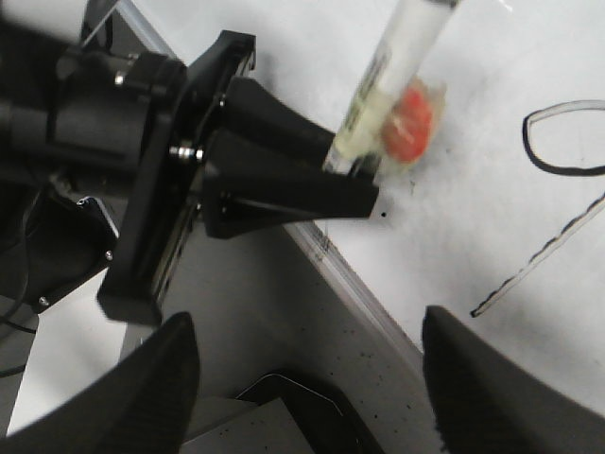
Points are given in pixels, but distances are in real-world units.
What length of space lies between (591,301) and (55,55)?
8.74 inches

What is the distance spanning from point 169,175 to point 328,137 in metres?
0.068

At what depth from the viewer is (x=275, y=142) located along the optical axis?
0.199 metres

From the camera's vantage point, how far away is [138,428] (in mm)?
77

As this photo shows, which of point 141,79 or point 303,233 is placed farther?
point 303,233

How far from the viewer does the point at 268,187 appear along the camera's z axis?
0.593ft

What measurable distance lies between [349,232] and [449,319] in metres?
0.174

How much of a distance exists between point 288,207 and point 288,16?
5.82 inches

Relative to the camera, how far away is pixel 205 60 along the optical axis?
212mm

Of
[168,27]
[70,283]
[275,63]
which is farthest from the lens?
[70,283]

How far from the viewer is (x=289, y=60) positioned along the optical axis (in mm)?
287

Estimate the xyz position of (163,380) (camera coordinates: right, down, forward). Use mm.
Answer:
(-27, 31, 88)

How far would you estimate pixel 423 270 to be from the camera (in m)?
0.240

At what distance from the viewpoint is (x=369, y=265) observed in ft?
0.876

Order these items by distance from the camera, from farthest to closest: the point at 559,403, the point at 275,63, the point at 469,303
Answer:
the point at 275,63 > the point at 469,303 > the point at 559,403

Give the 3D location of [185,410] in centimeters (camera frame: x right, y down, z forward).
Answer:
(-2.6, 4.2, 10.0)

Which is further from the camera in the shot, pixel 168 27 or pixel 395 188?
pixel 168 27

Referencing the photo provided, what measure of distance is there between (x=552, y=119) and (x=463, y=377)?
0.136 metres

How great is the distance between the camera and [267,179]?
0.177 meters

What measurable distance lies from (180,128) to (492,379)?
0.454ft

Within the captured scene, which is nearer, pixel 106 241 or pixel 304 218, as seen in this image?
pixel 304 218

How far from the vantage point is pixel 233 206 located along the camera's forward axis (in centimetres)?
19.5

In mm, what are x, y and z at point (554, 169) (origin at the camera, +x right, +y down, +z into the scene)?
(98, -19, 184)
